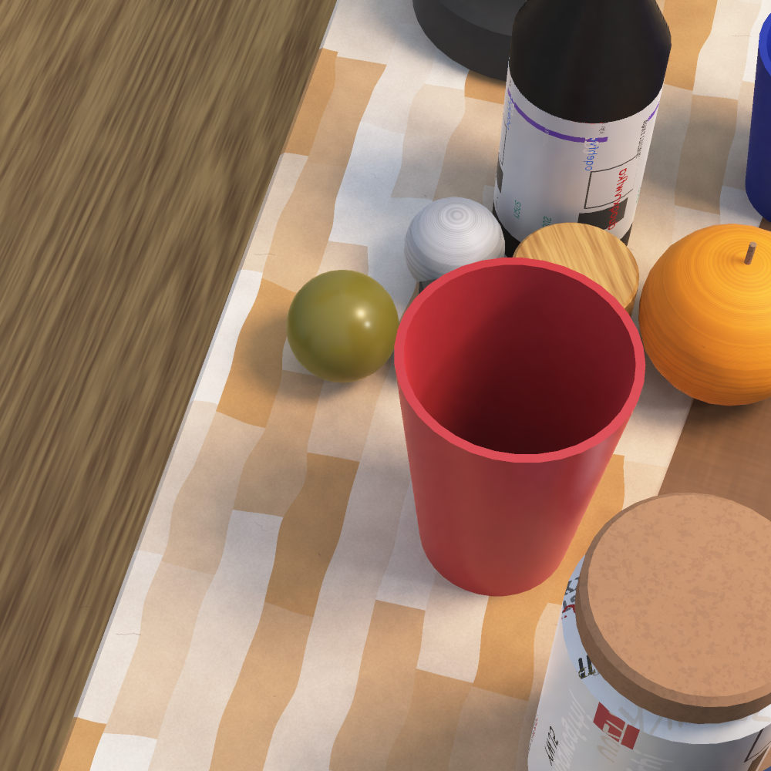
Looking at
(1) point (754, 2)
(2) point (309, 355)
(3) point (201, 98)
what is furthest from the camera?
(3) point (201, 98)

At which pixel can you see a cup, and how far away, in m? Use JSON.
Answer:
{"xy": [513, 394], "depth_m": 0.585}

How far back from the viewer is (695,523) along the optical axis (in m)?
0.457

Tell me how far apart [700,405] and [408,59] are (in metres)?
0.215

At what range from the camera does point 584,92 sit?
58.4 cm

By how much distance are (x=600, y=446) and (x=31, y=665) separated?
0.937 m

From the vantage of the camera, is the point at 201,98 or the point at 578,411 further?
the point at 201,98

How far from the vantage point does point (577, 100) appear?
58.8 centimetres

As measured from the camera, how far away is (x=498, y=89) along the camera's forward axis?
73.1 centimetres

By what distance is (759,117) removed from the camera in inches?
25.70

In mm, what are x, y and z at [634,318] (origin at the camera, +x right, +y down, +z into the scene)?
(99, -27, 662)

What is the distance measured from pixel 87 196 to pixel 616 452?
1090 millimetres

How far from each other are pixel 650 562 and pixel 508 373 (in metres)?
0.140

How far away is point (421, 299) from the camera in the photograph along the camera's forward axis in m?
0.528

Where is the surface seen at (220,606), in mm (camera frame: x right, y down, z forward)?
(-58, 78, 587)

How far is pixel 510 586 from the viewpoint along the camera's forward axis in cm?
58.3

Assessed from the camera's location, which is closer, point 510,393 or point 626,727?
point 626,727

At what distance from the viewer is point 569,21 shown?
1.888 feet
